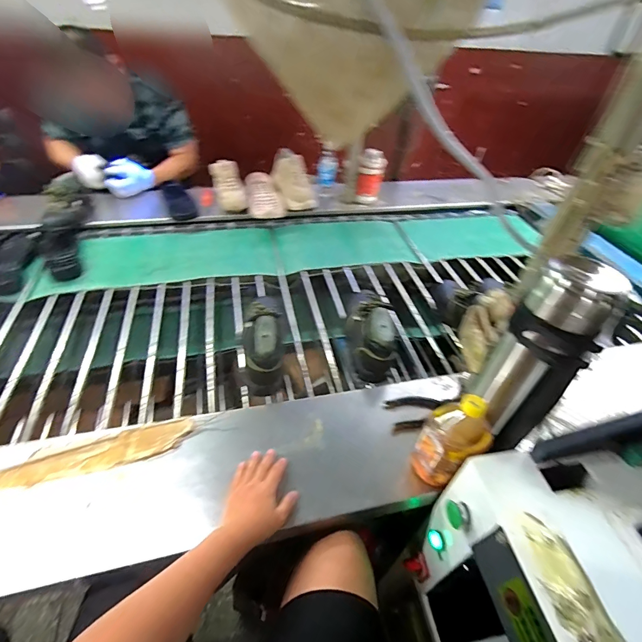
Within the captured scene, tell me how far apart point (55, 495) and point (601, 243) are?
6.091 feet

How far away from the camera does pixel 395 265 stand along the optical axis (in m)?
1.301

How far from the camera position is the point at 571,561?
45.7 cm

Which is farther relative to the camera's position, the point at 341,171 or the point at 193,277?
the point at 341,171

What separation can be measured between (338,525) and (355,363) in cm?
37.6

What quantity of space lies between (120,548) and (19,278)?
0.913 m

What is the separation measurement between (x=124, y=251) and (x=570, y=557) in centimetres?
137.2

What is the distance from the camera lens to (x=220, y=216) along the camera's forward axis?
4.652ft

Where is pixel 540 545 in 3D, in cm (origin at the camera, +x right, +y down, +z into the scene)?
(28.3, 28.8, 47.0)

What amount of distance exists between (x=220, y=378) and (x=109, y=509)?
30.69 inches

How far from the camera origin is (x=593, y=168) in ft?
1.570

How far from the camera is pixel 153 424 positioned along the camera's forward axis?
72.2 centimetres

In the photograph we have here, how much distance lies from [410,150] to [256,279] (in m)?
1.217

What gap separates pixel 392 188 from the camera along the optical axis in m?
1.916

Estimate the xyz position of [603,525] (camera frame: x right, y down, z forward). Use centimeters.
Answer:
(38.1, 27.5, 49.3)

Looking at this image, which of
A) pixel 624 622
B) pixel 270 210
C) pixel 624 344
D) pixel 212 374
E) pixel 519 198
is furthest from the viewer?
pixel 519 198

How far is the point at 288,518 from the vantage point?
0.590 m

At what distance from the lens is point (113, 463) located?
66.1cm

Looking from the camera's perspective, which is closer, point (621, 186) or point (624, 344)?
point (621, 186)

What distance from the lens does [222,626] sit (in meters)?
1.087

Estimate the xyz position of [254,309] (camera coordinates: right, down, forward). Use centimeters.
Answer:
(-15.7, -2.6, 86.5)

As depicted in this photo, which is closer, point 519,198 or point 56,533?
point 56,533

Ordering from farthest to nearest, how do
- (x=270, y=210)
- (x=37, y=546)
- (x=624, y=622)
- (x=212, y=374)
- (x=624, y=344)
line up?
(x=270, y=210) > (x=624, y=344) > (x=212, y=374) > (x=37, y=546) > (x=624, y=622)
